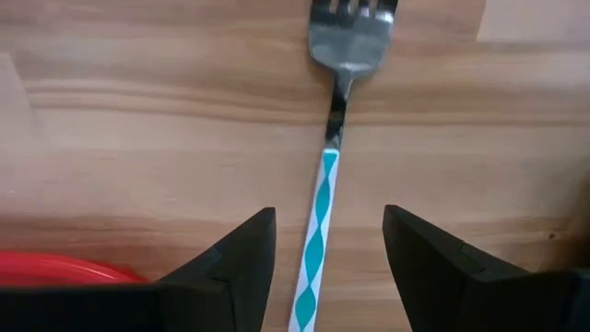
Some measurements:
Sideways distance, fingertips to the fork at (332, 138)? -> Should be 0.002m right.
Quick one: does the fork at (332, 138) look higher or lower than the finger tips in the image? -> The fork at (332, 138) is higher in the image.
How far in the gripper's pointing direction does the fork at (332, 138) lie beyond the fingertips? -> That'd be 0.021m.
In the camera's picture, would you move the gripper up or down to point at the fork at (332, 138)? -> Move up in the image.
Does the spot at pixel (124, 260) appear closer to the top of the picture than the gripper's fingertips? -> No.
